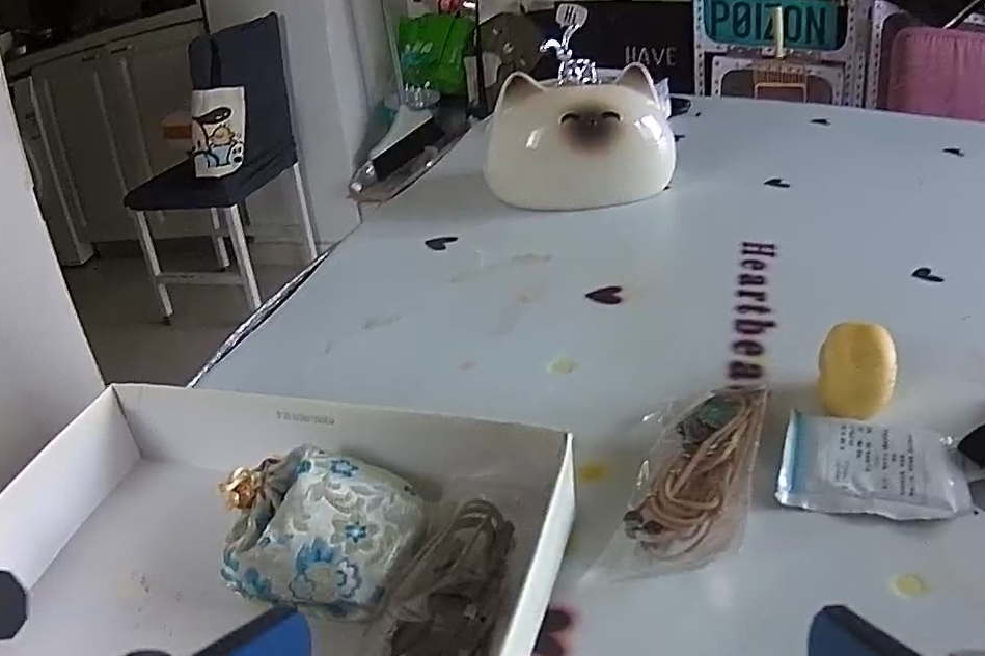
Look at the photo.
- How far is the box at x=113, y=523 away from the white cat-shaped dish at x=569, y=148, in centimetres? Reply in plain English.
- Somewhere around 46.8 cm.
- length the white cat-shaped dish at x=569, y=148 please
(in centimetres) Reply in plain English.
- I'd put the white cat-shaped dish at x=569, y=148 at 16.6 cm.
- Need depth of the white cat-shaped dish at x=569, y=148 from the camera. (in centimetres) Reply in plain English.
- Roughly 63.7 cm.
